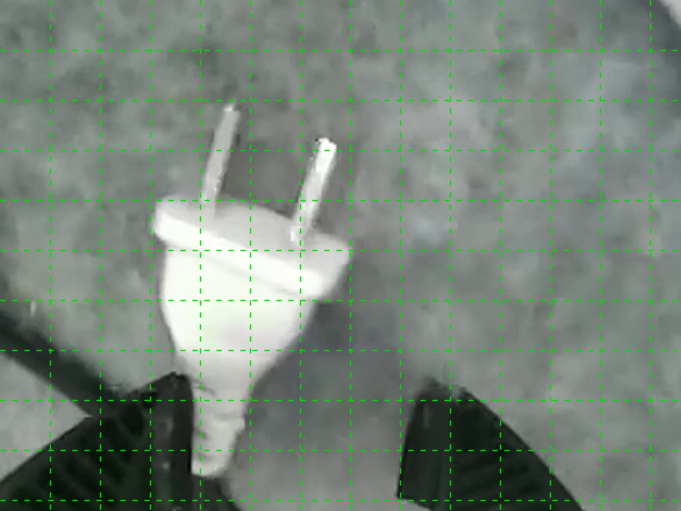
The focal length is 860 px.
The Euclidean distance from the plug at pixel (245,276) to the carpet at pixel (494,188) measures 3.5 centimeters.
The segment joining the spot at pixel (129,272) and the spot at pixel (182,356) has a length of 1.4 centimeters.
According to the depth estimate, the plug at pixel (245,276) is 10.5 centimeters from the camera.
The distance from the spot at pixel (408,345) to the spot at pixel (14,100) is 6.2 centimeters.
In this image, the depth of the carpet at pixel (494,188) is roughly 11.5 centimeters.
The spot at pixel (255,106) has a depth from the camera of 10.9 centimeters.
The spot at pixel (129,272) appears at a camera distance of 11.5 centimeters.
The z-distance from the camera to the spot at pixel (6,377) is 12.0 centimeters.
